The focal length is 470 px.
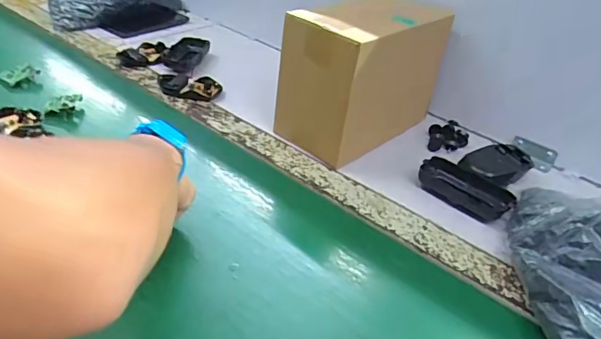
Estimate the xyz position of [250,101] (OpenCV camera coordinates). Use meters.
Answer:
(-0.083, -0.112, 0.782)

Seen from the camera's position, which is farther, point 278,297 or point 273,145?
point 273,145

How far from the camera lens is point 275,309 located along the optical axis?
0.414 metres

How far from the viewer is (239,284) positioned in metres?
0.440

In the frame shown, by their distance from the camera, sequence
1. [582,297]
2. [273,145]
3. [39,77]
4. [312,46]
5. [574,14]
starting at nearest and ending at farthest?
[582,297] < [312,46] < [273,145] < [39,77] < [574,14]

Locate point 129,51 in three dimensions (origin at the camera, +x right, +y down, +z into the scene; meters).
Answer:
(-0.290, -0.199, 0.798)

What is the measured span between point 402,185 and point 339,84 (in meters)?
0.148

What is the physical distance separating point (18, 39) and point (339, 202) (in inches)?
26.30

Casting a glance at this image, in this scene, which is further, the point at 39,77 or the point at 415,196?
the point at 39,77

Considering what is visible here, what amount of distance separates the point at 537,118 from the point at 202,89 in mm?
784

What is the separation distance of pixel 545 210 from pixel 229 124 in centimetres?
40.4

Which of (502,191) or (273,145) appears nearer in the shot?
(502,191)

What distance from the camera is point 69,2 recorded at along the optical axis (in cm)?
88.9

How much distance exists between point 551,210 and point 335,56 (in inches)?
10.99

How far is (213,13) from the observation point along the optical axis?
1042mm

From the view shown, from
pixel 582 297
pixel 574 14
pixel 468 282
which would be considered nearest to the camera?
pixel 582 297

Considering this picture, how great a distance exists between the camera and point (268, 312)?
1.350 ft

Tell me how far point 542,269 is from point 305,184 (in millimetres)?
261

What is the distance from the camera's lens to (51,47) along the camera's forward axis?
0.818m

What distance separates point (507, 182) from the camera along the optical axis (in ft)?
1.922

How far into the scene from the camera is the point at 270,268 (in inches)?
17.88

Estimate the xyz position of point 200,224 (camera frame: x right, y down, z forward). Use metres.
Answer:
(-0.105, 0.057, 0.497)

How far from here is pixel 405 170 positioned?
0.609 metres
